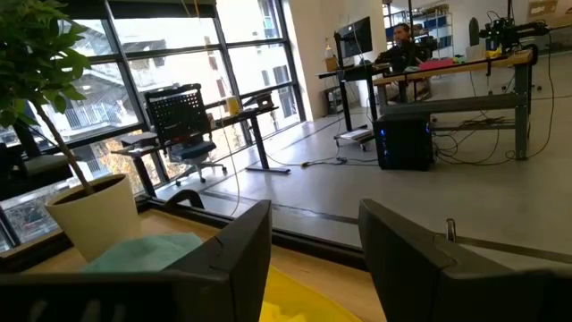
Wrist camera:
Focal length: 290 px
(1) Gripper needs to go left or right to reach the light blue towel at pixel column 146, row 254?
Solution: Left
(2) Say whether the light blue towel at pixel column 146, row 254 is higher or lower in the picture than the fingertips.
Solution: Lower
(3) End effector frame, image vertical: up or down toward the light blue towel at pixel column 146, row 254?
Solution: Down
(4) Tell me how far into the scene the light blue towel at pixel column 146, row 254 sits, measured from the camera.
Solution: 0.427 meters
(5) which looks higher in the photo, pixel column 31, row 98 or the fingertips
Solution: Pixel column 31, row 98
